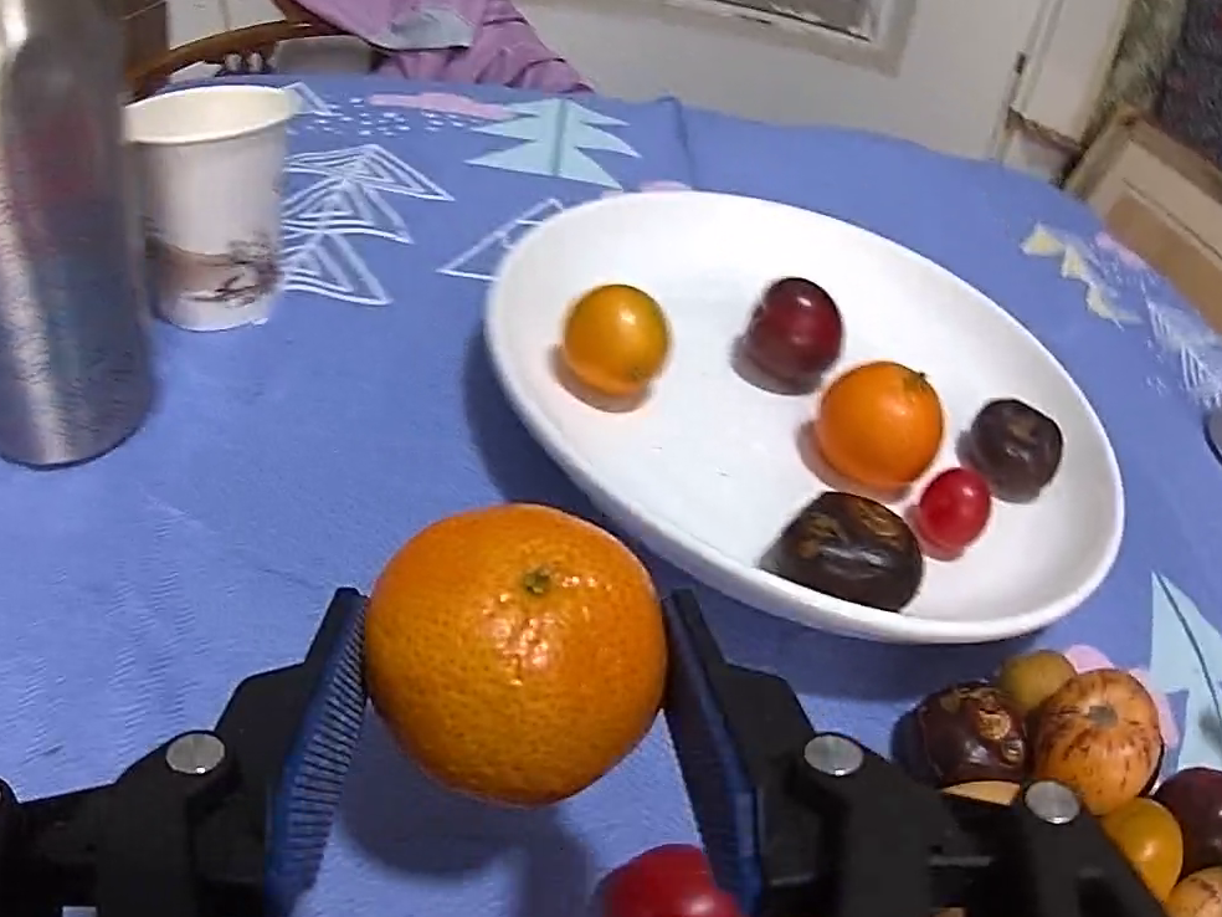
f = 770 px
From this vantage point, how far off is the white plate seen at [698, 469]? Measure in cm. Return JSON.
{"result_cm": 24.7}
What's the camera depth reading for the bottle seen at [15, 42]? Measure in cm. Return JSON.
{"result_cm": 14.4}
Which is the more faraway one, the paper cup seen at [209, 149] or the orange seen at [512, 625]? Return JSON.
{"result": "paper cup"}
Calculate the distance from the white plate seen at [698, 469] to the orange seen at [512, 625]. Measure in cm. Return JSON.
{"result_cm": 16.2}
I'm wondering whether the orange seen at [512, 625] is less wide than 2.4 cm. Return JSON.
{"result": false}
